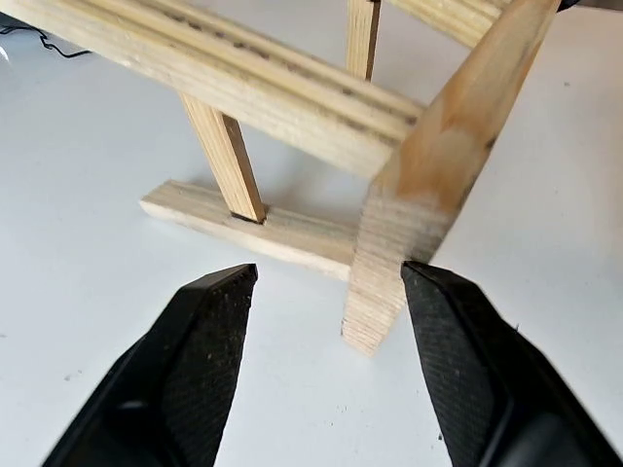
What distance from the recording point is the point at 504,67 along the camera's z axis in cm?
9.4

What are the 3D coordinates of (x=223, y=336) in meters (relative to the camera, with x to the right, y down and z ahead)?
(-0.025, 0.021, 0.075)

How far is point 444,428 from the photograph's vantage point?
7.1cm

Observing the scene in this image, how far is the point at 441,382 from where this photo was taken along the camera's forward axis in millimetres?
72

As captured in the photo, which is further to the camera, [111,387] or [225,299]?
[225,299]

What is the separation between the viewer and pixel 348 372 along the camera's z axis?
0.172 m

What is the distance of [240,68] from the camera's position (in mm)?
108

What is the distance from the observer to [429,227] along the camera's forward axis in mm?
83

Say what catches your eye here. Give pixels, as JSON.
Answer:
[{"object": "crossbar", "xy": [226, 156]}]

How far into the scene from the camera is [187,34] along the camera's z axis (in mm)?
113

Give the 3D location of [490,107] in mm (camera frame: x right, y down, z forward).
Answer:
(50, -43, 88)

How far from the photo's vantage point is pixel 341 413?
161 mm

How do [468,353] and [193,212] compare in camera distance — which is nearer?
[468,353]

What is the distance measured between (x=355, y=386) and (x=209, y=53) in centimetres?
17.3

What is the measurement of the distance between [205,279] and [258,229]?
143 millimetres

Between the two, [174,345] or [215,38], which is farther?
[215,38]
